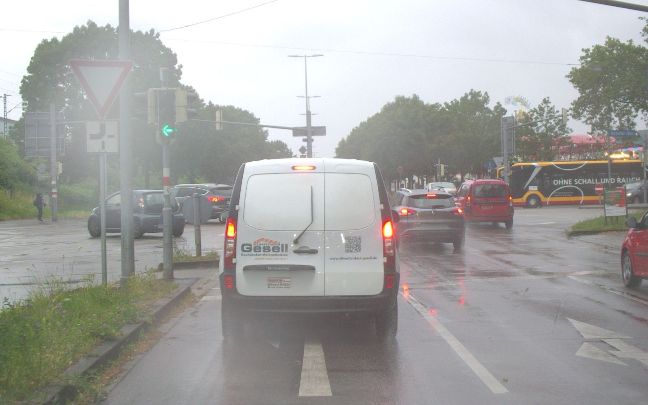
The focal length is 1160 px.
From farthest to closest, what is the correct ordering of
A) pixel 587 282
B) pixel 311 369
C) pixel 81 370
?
pixel 587 282 > pixel 311 369 > pixel 81 370

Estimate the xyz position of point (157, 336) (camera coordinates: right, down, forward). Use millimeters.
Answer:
(-1637, 1359, 11484)

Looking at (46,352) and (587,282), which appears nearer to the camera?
(46,352)

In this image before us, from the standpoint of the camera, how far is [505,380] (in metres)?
8.93

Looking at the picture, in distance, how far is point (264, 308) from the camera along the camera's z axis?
10592 mm

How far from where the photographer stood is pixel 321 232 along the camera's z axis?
1061 centimetres

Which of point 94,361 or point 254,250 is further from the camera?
point 254,250

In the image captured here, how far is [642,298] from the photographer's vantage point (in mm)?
15568

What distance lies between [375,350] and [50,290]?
4.52 m

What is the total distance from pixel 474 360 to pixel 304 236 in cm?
189

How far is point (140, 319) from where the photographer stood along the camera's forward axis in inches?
453

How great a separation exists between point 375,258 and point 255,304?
3.87ft

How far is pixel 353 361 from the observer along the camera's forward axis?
34.5 feet

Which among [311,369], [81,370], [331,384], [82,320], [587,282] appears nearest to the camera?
[81,370]

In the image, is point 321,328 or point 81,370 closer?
point 81,370

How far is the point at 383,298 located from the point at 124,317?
2.68 meters

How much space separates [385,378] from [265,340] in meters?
1.16

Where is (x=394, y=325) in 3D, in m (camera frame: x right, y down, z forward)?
(0.67, 1.17, 10.71)

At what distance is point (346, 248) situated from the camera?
10.6 meters

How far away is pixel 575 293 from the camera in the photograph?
1661 centimetres

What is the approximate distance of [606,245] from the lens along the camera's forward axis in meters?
28.5

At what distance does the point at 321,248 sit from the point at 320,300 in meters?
0.47

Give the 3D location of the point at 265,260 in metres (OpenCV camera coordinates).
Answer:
(-0.52, 0.56, 10.63)
